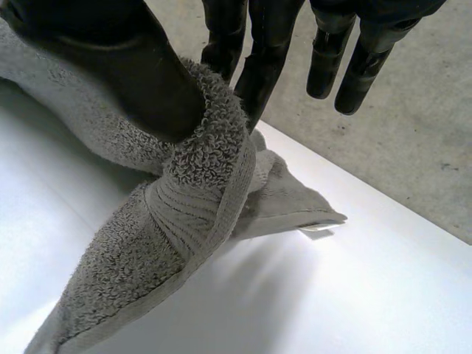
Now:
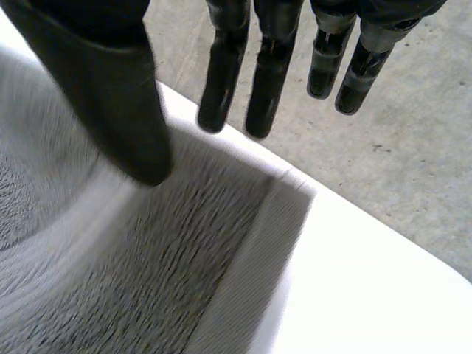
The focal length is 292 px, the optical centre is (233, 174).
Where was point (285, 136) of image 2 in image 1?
[355, 154]
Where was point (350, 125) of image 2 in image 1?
[419, 146]
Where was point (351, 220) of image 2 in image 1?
[421, 232]
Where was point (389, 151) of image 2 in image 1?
[456, 169]
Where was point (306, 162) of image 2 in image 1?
[375, 178]
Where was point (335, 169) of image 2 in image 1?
[403, 185]
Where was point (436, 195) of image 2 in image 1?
out of view
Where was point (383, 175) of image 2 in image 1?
[450, 191]
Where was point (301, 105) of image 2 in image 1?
[371, 128]
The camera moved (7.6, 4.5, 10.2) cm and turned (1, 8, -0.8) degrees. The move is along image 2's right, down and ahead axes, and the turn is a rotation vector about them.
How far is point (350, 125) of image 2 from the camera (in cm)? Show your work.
Same point in image 1: (419, 146)
Lens distortion: small
Without the rotation = (419, 146) rotated by (-1, -8, 0.8) degrees = (366, 155)
Disparity in y = 155 − 125 = 30 px
Pixels from centre = 155 − 174 = -19 px
Depth = (focal length × move down − pixels from centre × move ahead) ÷ disparity = (292 × 4.5 − (-19) × 10.2) ÷ 30 = (1314 − (-193.8)) ÷ 30 = 1507.8 ÷ 30 = 50.3 cm
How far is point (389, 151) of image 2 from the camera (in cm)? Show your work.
Same point in image 1: (456, 169)
Lens distortion: small
Without the rotation = (456, 169) rotated by (-1, -8, 0.8) degrees = (397, 177)
Disparity in y = 177 − 151 = 26 px
Pixels from centre = 177 − 174 = 3 px
Depth = (focal length × move down − pixels from centre × move ahead) ÷ disparity = (292 × 4.5 − 3 × 10.2) ÷ 26 = (1314 − 30.6) ÷ 26 = 1283.4 ÷ 26 = 49.4 cm
